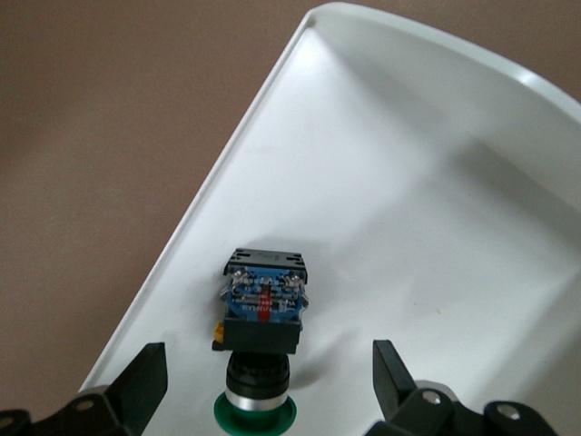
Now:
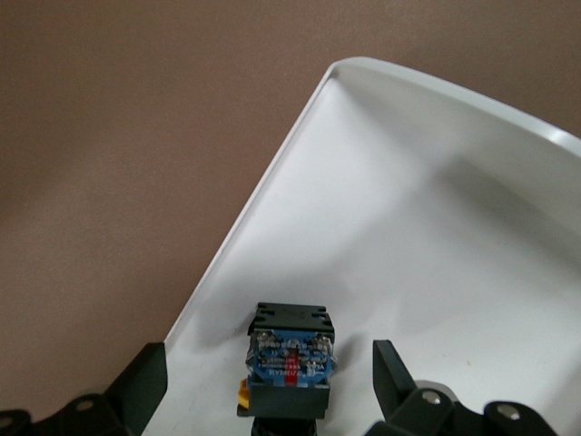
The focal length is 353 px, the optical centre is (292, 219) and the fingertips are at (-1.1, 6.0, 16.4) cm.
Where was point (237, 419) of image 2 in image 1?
[212, 353]
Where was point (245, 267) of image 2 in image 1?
[223, 214]
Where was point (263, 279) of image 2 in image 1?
[241, 225]
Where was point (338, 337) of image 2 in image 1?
[310, 279]
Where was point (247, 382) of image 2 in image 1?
[222, 319]
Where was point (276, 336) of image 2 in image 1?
[249, 273]
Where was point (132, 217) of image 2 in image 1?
[118, 175]
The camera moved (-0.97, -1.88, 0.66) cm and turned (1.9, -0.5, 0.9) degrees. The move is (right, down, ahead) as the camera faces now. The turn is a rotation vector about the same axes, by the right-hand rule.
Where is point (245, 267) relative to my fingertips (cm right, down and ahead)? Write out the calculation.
Same point in image 1: (223, 214)
Lens distortion: small
With the camera's turn undone = (223, 214) rotated by (-1.9, 0.5, -0.9) degrees = (226, 227)
Disparity in y = 227 - 267 = -40 px
Pixels from centre = 227 - 219 = 8 px
Depth = (focal length · move down - pixels from centre · move ahead) / disparity = (353 · (-1.88) - 8 · 0.66) / (-40) = (-663.64 - 5.28) / (-40) = -668.92 / (-40) = 16.7 cm
Right of the camera = (x - centre x) · depth / focal length = (245 - 292) · 16.7 / 353 = -2.2 cm
Down from the camera = (y - centre y) · depth / focal length = (267 - 219) · 16.7 / 353 = 2.3 cm
From the fingertips = (right, down, depth) - fingertips = (-2.2, 2.3, 16.7) - (-1.1, 6.0, 16.4) = (-1.1, -3.7, 0.3) cm
If I closed now, would that point be between the fingertips? no
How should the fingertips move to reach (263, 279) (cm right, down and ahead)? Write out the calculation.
Same point in image 1: (241, 225)
Lens distortion: small
With the camera's turn undone = (241, 225) rotated by (-1.9, 0.5, -0.9) degrees = (244, 237)
Disparity in y = 237 - 279 = -42 px
Pixels from centre = 237 - 219 = 18 px
Depth = (focal length · move down - pixels from centre · move ahead) / disparity = (353 · (-1.88) - 18 · 0.66) / (-42) = (-663.64 - 11.88) / (-42) = -675.52 / (-42) = 16.1 cm
Right of the camera = (x - centre x) · depth / focal length = (263 - 292) · 16.1 / 353 = -1.3 cm
Down from the camera = (y - centre y) · depth / focal length = (279 - 219) · 16.1 / 353 = 2.7 cm
From the fingertips = (right, down, depth) - fingertips = (-1.3, 2.7, 16.1) - (-1.1, 6.0, 16.4) = (-0.2, -3.3, -0.3) cm
If I closed now, would that point be between the fingertips? no
